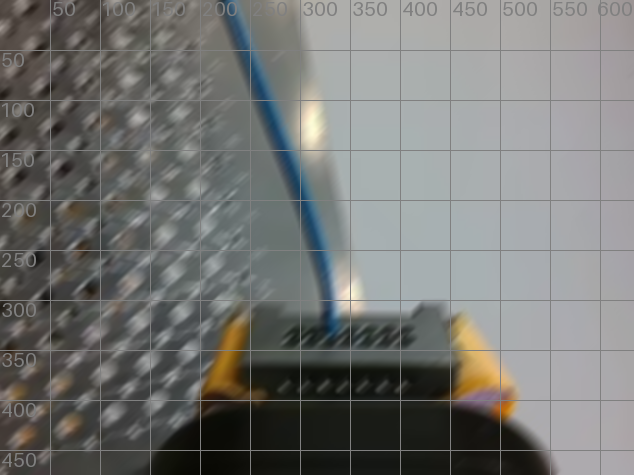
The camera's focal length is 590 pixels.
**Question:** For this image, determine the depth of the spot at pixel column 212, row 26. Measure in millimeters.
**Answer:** 316

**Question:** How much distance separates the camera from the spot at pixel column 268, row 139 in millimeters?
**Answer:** 317

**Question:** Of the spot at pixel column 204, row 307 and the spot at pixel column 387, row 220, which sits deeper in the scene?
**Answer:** spot at pixel column 387, row 220

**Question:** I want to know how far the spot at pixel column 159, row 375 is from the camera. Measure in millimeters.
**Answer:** 294

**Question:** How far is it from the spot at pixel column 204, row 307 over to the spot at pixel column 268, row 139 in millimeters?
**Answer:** 94

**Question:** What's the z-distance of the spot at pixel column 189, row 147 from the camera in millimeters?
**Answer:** 311

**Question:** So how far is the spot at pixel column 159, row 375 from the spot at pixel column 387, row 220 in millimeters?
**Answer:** 202

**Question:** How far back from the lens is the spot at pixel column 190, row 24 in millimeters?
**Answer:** 313

